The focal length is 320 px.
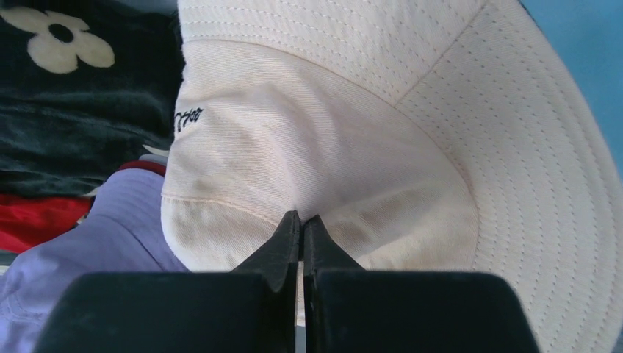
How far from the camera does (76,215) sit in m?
0.496

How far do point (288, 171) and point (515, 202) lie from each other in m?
0.099

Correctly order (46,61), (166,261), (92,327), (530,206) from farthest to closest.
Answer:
1. (46,61)
2. (166,261)
3. (530,206)
4. (92,327)

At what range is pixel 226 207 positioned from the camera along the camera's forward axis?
0.482 feet

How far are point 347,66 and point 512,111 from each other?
7.0 cm

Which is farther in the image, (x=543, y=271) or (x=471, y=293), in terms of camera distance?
(x=543, y=271)

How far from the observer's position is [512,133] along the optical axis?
0.424ft

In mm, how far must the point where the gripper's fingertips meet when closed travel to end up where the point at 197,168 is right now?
54

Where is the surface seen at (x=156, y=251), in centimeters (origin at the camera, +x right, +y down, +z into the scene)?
(-11.8, 5.6, 24.6)

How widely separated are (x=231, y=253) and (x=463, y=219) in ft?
0.356

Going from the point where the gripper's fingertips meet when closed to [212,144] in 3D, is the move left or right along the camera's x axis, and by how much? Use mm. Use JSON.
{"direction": "left", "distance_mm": 42}

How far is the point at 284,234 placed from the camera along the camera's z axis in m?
0.111

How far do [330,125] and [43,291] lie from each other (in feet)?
0.724

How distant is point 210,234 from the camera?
0.146 m

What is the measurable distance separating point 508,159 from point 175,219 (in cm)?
15.0

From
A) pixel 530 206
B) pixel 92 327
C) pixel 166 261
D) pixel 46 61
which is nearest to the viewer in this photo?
pixel 92 327

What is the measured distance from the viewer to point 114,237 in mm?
247

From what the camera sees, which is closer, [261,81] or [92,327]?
[92,327]

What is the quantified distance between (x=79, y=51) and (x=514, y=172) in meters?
0.459

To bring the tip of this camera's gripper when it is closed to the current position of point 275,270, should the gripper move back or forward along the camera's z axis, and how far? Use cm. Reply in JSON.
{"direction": "back", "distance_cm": 7.0}

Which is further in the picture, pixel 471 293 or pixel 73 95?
pixel 73 95

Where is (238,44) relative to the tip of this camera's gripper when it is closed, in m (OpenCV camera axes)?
(-0.030, -0.083, 0.002)

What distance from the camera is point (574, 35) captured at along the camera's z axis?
8.47 inches

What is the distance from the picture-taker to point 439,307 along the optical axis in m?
0.032

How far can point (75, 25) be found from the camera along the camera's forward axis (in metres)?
0.381

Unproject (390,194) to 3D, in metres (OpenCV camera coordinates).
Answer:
(0.037, 0.006, 0.143)

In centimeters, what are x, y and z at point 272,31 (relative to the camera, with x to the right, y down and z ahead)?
(-1.6, -6.8, 14.4)
